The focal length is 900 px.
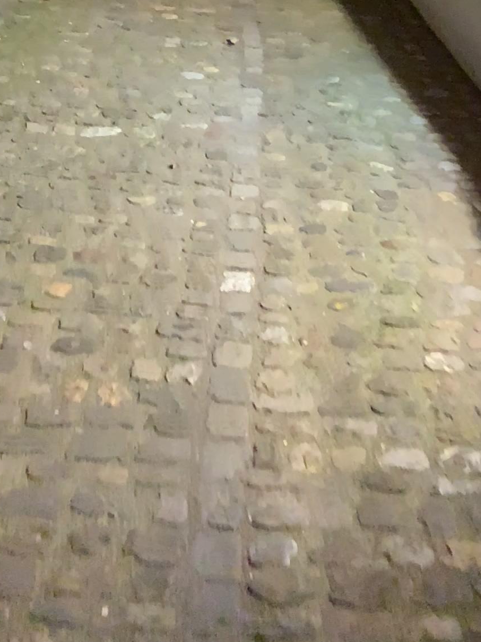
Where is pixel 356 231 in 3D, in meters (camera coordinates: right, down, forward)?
(0.33, -0.26, 2.53)

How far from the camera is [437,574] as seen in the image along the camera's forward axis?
5.04 feet

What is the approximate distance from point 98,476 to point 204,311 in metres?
0.59

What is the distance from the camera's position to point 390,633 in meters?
1.45

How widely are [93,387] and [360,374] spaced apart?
58 cm

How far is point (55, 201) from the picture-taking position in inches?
104

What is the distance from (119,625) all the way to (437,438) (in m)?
0.72

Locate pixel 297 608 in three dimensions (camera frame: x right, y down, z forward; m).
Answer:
(0.09, 0.46, 1.49)

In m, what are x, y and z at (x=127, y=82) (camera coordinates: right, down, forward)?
(-0.44, -0.93, 3.46)

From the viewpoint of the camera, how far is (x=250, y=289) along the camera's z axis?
2271mm

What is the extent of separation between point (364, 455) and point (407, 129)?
1.73m

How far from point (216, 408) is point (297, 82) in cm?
203

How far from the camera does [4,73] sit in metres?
3.47

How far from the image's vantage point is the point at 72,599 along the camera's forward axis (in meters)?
1.50

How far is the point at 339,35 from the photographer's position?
4123mm

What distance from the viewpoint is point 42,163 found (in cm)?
284

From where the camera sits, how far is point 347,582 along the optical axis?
1.53 metres
